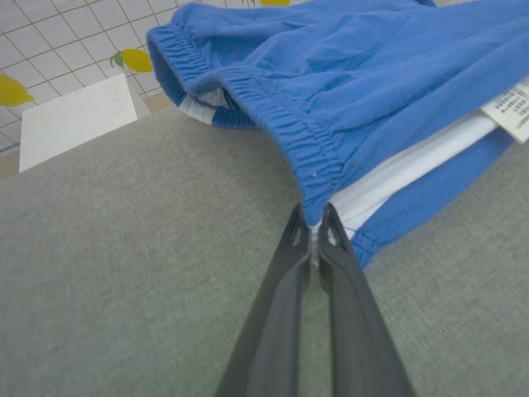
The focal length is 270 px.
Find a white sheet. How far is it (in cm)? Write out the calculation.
Pixel: (74, 120)
Endpoints: (20, 142), (136, 90)
Apparent size = √((136 − 20)² + (142 − 90)²) = 127 px
Physical size ≈ 25.1 cm
Distance from the camera = focal length × physical size / apparent size = 270 × 25.1 / 127 = 53.4 cm
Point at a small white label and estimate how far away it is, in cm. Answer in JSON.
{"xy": [517, 112], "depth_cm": 13.8}
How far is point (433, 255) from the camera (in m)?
0.124
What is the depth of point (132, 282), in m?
0.126
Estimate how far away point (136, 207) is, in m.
0.149
